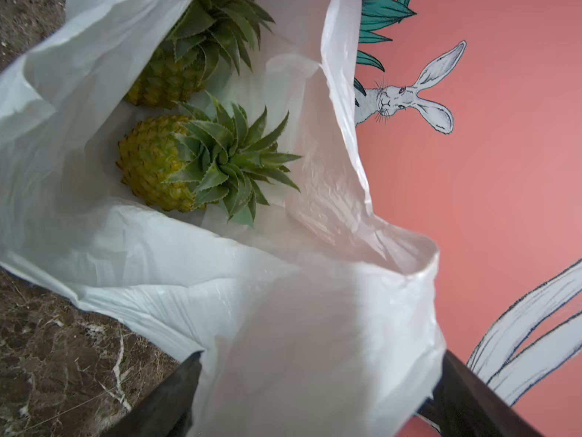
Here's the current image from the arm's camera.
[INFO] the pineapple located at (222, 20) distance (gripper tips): 9in
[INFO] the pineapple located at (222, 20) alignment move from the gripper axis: left 3in; up 5in
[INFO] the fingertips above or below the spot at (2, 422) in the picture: above
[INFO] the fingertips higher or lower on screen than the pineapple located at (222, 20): lower
